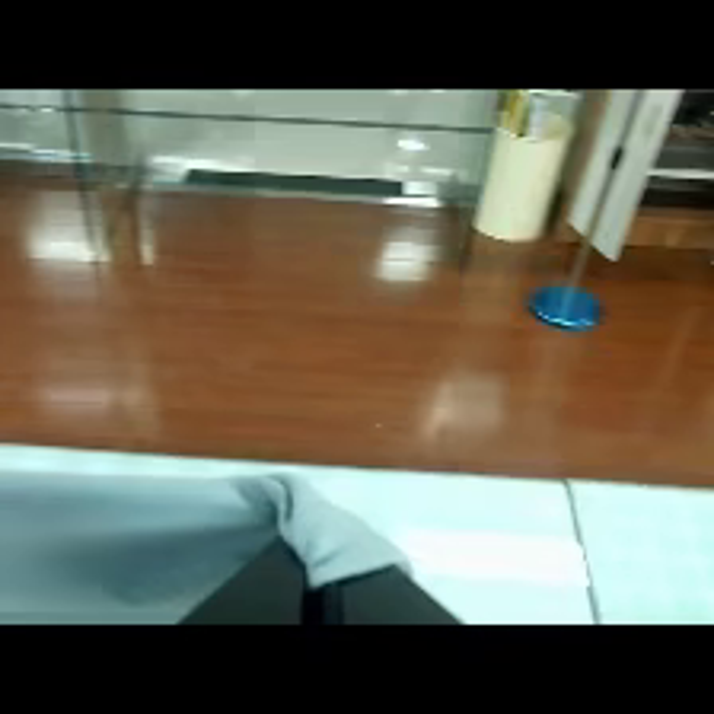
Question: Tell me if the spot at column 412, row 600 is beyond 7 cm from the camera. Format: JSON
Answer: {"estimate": true}

